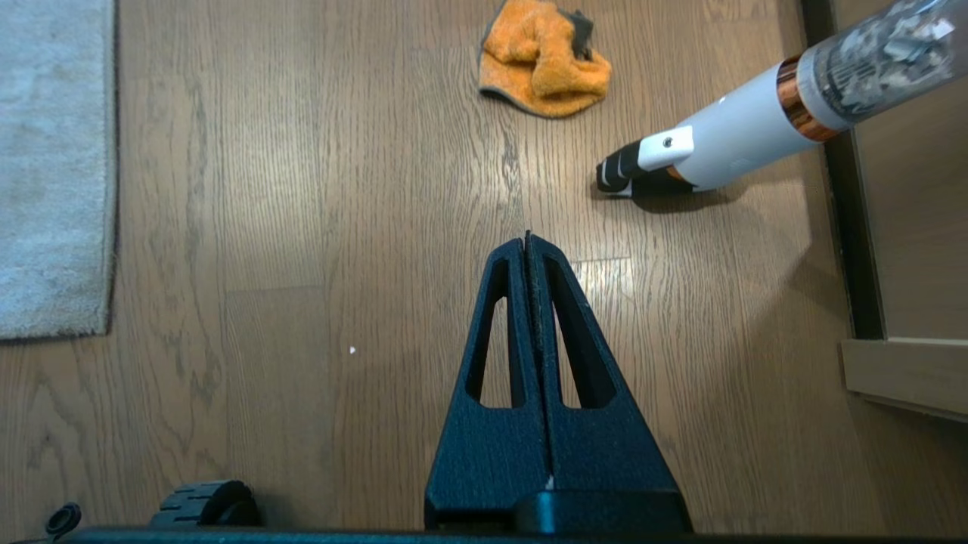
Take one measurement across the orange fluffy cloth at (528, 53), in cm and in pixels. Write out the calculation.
Real size ~ 16.6 cm
Edge pixels: (484, 40), (609, 79)
Size in the image = sqrt((609 - 484)**2 + (79 - 40)**2) = 131 px
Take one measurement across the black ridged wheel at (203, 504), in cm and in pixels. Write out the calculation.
Real size ~ 9.9 cm
Edge pixels: (161, 505), (255, 503)
Size in the image = sqrt((255 - 161)**2 + (505 - 503)**2) = 94 px
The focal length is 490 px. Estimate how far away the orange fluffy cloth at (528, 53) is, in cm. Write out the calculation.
Depth = focal length * real size / size in the image = 490 * 16.6 / 131 = 62.1 cm
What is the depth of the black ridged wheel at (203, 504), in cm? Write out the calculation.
Depth = focal length * real size / size in the image = 490 * 9.9 / 94 = 51.6 cm
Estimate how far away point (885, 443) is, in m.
0.555
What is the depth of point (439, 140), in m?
0.616
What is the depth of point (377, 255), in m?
0.603
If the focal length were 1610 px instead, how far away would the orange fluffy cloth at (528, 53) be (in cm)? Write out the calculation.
Depth = focal length * real size / size in the image = 1610 * 16.6 / 131 = 204.0 cm
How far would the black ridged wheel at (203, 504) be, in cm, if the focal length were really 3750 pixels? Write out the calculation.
Depth = focal length * real size / size in the image = 3750 * 9.9 / 94 = 394.9 cm
